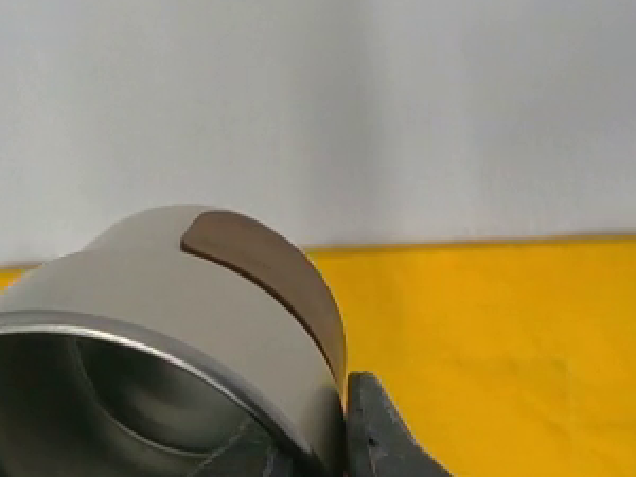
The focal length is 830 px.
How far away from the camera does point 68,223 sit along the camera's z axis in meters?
0.348

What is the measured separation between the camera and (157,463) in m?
0.175

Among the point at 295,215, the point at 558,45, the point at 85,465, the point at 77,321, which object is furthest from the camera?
the point at 295,215

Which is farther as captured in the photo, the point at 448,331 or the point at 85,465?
the point at 448,331

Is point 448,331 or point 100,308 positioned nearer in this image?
point 100,308

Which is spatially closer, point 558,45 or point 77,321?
point 77,321

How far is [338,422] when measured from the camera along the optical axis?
4.97 inches

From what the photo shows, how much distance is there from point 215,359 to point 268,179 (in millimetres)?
217

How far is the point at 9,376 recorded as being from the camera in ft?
0.521

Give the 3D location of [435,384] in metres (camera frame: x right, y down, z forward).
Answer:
(0.045, 0.056, 0.313)

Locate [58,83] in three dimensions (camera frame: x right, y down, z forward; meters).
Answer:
(-0.105, -0.062, 0.343)

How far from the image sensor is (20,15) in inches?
13.57

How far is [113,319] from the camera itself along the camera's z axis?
0.110 m

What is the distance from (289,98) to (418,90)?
0.049m

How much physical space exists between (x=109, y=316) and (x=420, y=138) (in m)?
0.212

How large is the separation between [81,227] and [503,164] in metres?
0.173

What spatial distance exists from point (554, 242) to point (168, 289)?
203 millimetres

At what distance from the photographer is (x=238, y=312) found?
0.420ft

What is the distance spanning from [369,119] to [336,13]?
0.041m

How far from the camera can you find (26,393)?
162 mm

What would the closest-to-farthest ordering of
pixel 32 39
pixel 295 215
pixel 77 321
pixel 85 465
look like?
1. pixel 77 321
2. pixel 85 465
3. pixel 295 215
4. pixel 32 39

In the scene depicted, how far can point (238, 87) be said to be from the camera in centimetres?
32.3

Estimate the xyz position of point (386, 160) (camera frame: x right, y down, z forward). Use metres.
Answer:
(0.026, -0.029, 0.310)
